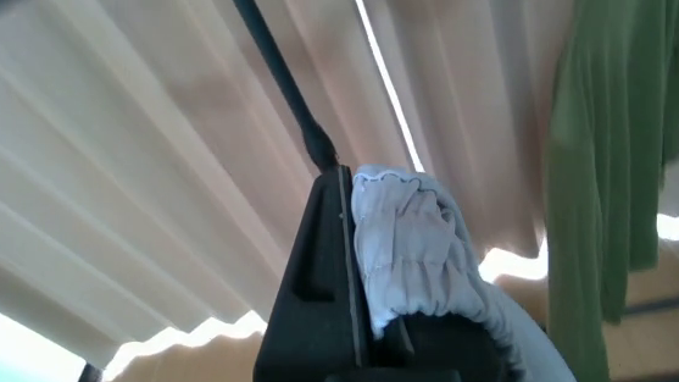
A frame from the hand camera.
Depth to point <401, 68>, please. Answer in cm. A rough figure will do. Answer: 68 cm
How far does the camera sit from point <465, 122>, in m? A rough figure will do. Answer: 0.77 m
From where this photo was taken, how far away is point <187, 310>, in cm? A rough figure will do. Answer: 121 cm
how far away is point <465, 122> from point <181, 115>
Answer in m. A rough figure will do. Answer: 0.54 m
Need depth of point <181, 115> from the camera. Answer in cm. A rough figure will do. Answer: 72 cm
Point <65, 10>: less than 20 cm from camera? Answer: no
